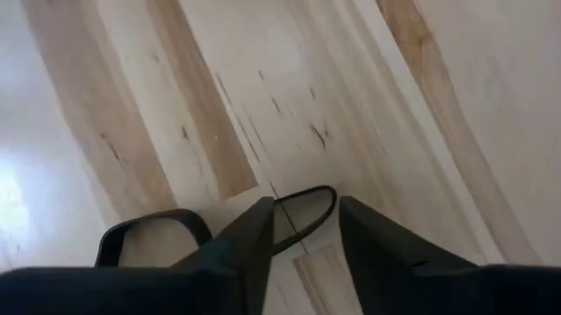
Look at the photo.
distance from the surface at (238, 240) to the surface at (130, 65)? Use a full sentence.
The distance of the surface at (238, 240) from the surface at (130, 65) is about 13.1 centimetres.
distance from the surface at (383, 121) to the surface at (348, 68)? Use a full sentence.
The distance of the surface at (383, 121) from the surface at (348, 68) is about 3.0 centimetres.
distance from the surface at (261, 130) to the surface at (438, 33)? Use a full sentence.
The distance of the surface at (261, 130) from the surface at (438, 33) is about 9.4 centimetres.
How far off is the surface at (130, 65) from whoever took this picture? Use a full sentence.
Seen from the camera, the surface at (130, 65) lies at a depth of 15.5 centimetres.
checking depth order, the surface at (475, 166) or the surface at (238, 240) nearer the camera? Use a full sentence.
Of the surface at (475, 166) and the surface at (238, 240), the shallower in depth is the surface at (238, 240).
